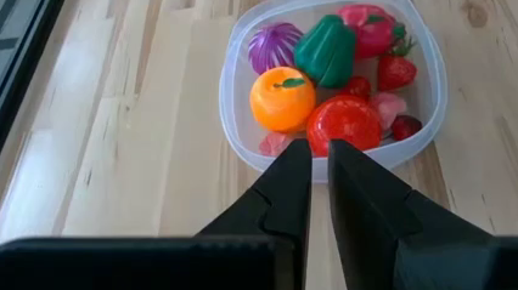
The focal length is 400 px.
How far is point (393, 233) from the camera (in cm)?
6.0
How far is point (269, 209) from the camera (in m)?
0.067
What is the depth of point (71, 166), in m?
0.361
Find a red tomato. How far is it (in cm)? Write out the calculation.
Location: (344, 119)
Opposite edges: (306, 129), (377, 118)
Size in pixels = √((377 - 306)² + (129 - 118)²) = 72 px
Physical size ≈ 5.2 cm
Distance from the camera = focal length · physical size / size in pixels = 400 · 5.2 / 72 = 28.9 cm
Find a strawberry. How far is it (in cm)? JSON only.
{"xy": [406, 124], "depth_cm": 29.5}
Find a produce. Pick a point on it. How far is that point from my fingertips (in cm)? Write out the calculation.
Where the fingertips would meet: pixel (326, 159), depth ≈ 11.0 cm
Produce: pixel (326, 44), depth ≈ 30.5 cm
Forward = object depth - fingertip depth = 30.5 - 11.0 = 19.5 cm
Right of the fingertips ≈ 1.8 cm
Down from the fingertips ≈ -5.5 cm
Total distance = √(forward² + right² + down²) = √(19.5² + 1.8² + (-5.5)²) = 20.3 cm
